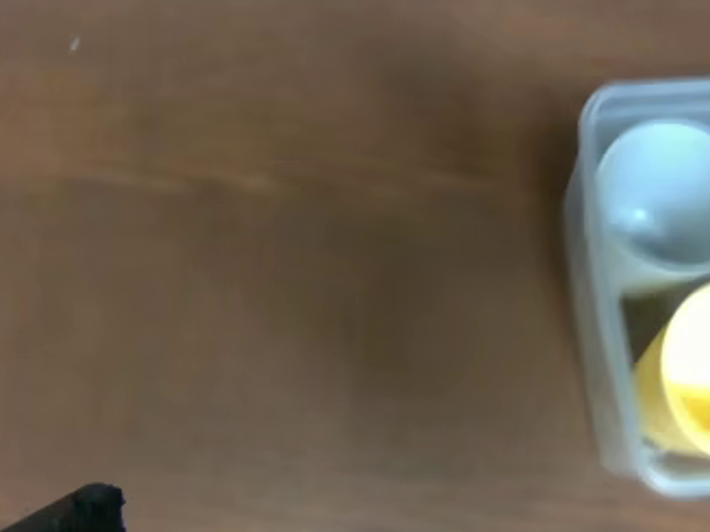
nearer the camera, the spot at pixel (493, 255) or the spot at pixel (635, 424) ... The spot at pixel (635, 424).
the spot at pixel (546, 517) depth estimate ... 35.1 cm.
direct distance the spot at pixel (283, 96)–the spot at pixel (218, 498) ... 23.3 cm.
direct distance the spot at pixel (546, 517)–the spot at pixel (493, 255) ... 14.4 cm.
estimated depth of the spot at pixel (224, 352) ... 39.1 cm.
